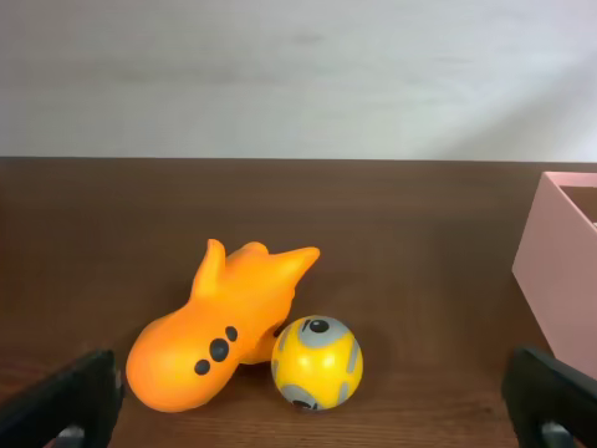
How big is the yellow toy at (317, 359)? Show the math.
Actual size: about 5.6 cm
Edge pixels: (317, 316), (317, 410)
Size in the image = 410 - 316 = 94 px
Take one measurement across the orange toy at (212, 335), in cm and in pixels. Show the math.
Actual size: about 12.7 cm
Edge pixels: (158, 410), (271, 255)
Size in the image = sqrt((271 - 158)^2 + (410 - 255)^2) = 192 px
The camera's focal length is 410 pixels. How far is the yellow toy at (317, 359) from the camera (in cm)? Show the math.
Distance from the camera = focal length * actual size / size in the image = 410 * 5.6 / 94 = 24.4 cm
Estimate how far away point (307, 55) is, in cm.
54.1
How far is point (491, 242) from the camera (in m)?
0.427
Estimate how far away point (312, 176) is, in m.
0.566
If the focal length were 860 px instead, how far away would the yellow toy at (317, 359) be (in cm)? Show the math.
Distance from the camera = focal length * actual size / size in the image = 860 * 5.6 / 94 = 51.2 cm
